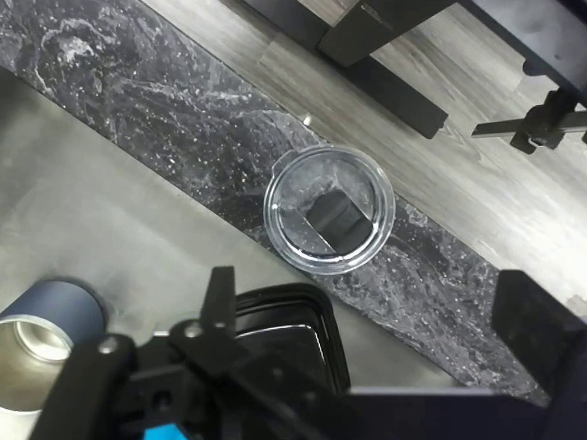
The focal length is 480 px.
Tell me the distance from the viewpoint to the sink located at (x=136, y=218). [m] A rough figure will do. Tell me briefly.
The camera is 0.47 m from the sink located at (x=136, y=218).
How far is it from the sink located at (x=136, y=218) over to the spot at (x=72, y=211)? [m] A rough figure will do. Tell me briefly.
Around 0.06 m, point to point.
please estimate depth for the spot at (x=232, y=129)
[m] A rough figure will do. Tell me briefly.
Estimated at 0.32 m.
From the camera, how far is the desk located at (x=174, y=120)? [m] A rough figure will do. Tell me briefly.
0.31 m, roughly.
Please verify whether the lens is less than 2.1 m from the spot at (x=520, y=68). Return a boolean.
true
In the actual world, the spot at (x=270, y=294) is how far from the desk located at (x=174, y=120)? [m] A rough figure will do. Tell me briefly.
Best guess: 0.23 m.
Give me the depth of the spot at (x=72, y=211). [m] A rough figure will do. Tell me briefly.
The spot at (x=72, y=211) sits about 0.46 m away.
